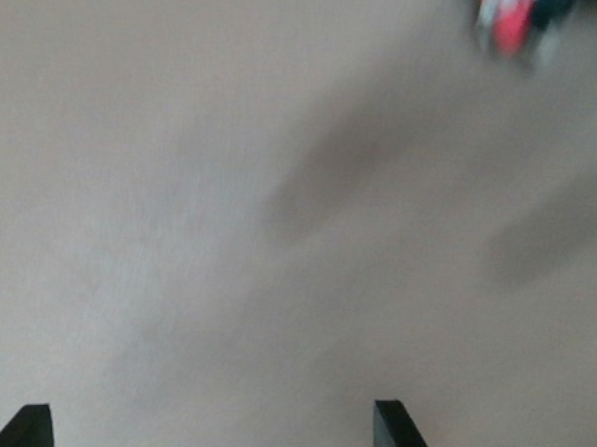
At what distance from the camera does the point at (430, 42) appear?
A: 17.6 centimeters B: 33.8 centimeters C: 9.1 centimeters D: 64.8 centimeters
A: 17.6 centimeters
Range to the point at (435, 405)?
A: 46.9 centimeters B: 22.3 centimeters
B: 22.3 centimeters
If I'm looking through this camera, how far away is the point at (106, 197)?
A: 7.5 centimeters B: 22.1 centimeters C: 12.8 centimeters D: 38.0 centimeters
B: 22.1 centimeters
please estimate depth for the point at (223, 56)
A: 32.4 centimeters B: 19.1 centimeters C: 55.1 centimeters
B: 19.1 centimeters
